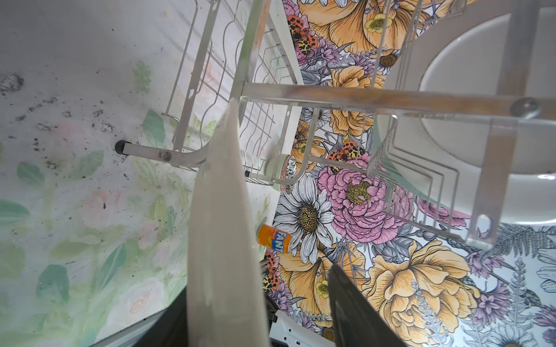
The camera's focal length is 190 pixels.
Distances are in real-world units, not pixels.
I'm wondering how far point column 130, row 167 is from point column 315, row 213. Around 28.1 in.
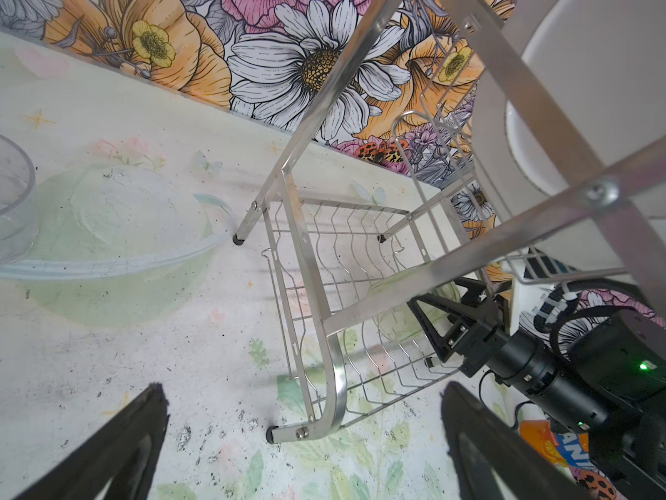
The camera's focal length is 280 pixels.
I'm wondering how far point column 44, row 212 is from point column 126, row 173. Around 3.7 in.
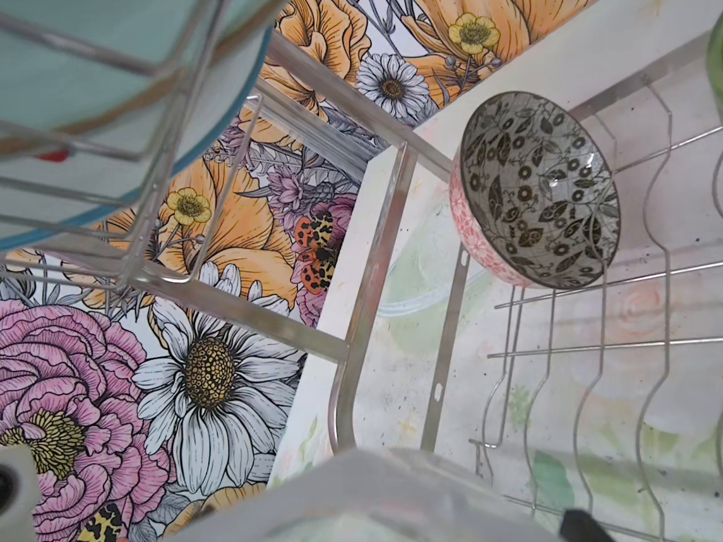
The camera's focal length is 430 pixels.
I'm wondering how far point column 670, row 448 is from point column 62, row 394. Around 27.7 in.
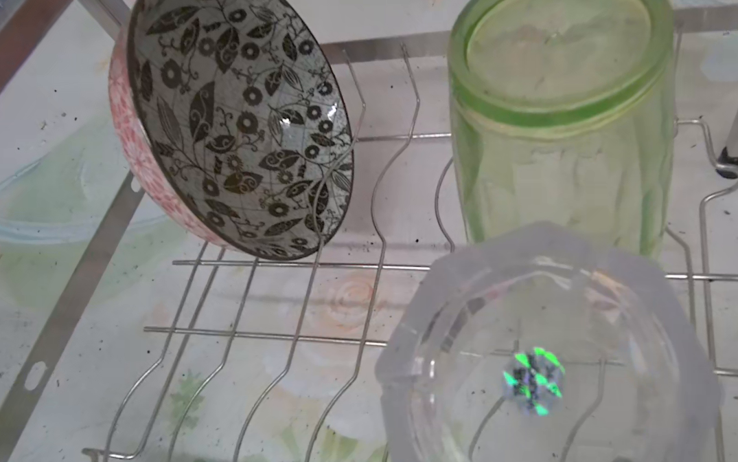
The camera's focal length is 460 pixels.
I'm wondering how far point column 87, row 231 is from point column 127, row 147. Around 9.5 in.
